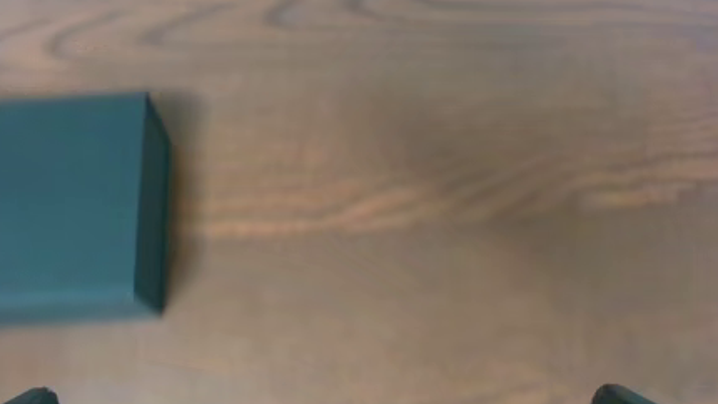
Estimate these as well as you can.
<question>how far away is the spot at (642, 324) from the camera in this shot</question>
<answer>Roughly 0.488 m.</answer>
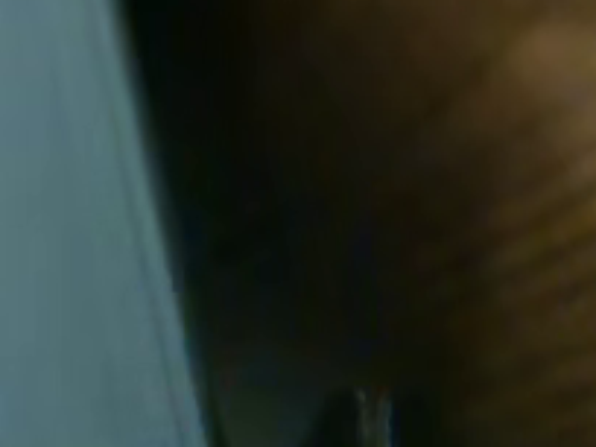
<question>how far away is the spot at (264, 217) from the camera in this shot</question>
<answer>Roughly 0.175 m.</answer>
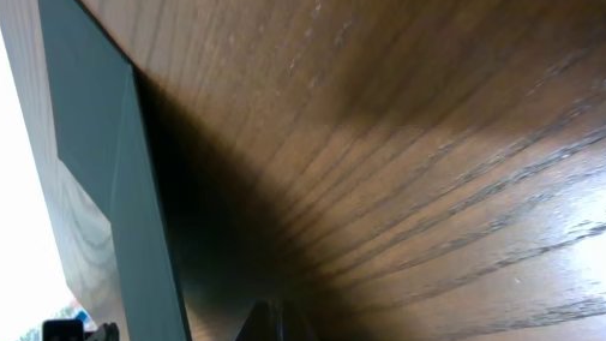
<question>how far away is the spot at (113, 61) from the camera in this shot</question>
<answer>Roughly 0.179 m.</answer>
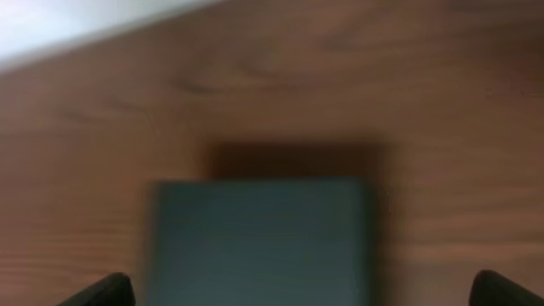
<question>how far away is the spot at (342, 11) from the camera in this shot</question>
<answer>Roughly 0.438 m.</answer>
